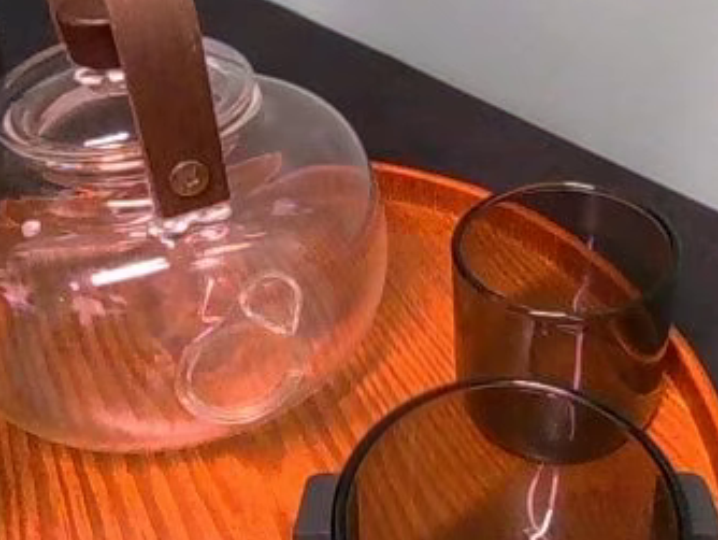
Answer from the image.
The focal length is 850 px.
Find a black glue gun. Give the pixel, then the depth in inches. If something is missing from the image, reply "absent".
absent
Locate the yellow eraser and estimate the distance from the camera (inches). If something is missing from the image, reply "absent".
absent
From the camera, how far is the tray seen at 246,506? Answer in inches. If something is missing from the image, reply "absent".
about 10.1 inches
